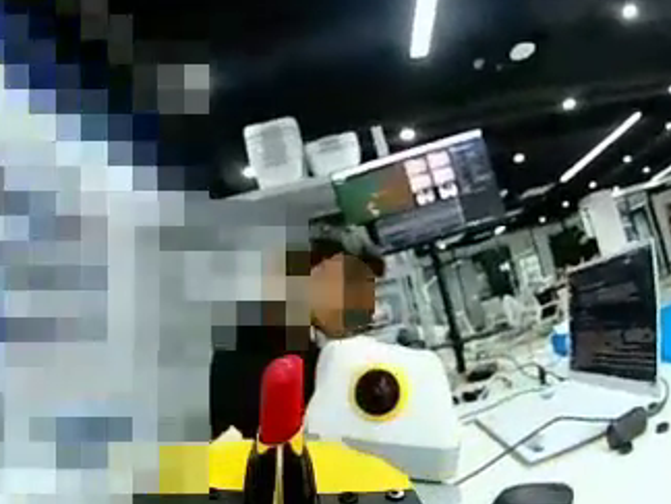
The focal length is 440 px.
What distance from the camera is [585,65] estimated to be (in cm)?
360.2

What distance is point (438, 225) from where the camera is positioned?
159.4 cm

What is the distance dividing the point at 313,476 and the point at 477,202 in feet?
5.190

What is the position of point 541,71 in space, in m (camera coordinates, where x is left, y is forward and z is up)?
(-2.036, 3.645, 1.694)

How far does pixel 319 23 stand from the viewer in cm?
273.1

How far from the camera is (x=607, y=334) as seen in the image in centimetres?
69.2

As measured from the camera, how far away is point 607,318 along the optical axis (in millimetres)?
695

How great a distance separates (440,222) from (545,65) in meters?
3.046

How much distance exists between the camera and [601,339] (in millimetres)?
710

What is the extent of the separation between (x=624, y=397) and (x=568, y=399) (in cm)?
14.6

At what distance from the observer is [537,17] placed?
9.683 feet

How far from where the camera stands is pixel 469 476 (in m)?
0.580

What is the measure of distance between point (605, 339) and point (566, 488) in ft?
1.273

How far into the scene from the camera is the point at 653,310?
55.6 centimetres

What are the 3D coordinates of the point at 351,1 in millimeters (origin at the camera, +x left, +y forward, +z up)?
(-139, 2571, 1658)

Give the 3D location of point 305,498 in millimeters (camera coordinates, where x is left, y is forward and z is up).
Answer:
(5, 88, -56)

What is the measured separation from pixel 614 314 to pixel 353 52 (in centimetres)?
290.0
